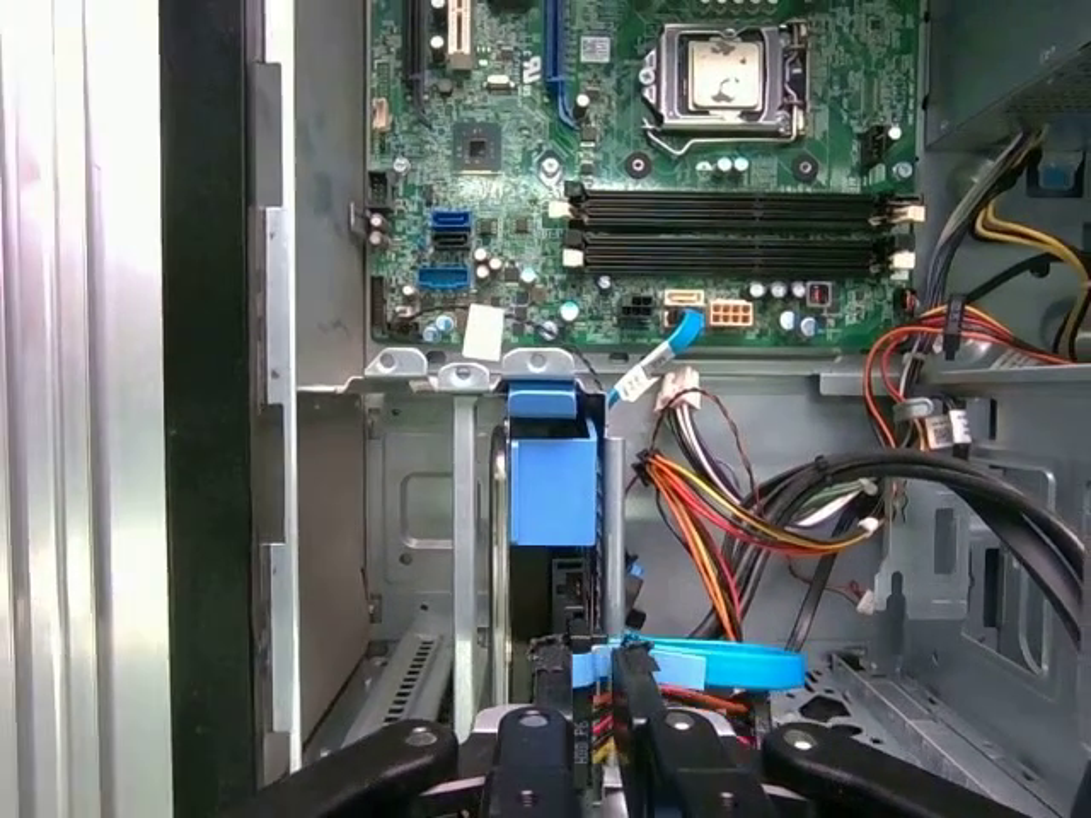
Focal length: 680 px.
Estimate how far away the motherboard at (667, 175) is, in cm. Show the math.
True size ≈ 24.5 cm
Edges: (369, 175), (914, 175)
Apparent size = 914 - 369 = 545 px
Depth = focal length * true size / apparent size = 680 * 24.5 / 545 = 30.6 cm
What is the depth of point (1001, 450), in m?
0.246
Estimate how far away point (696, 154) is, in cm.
30.1
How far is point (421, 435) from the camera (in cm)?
32.0
